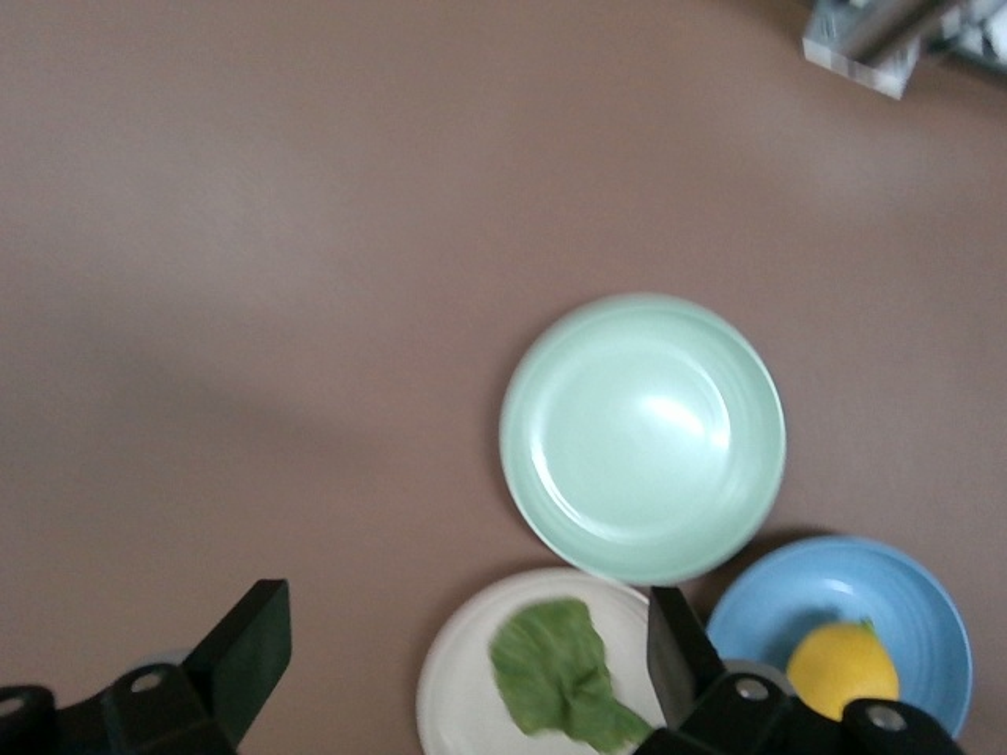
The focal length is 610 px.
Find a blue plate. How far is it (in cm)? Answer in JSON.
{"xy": [820, 581], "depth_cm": 44.5}
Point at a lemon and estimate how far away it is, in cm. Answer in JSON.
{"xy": [841, 664], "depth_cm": 40.6}
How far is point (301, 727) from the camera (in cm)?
44.6
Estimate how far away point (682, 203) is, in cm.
44.5
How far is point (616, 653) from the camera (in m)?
0.437
